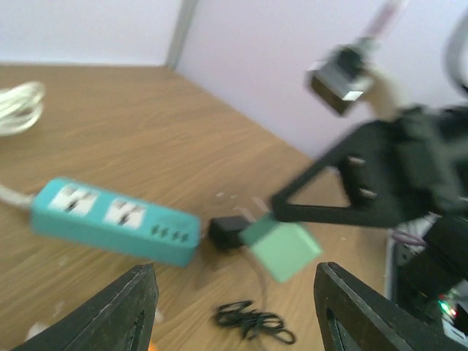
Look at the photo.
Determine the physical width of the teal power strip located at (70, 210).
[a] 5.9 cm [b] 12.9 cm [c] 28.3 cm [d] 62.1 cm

a

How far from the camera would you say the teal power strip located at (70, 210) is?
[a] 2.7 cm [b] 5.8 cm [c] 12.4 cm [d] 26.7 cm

d

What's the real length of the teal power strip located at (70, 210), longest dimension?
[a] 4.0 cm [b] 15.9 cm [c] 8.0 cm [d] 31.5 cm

b

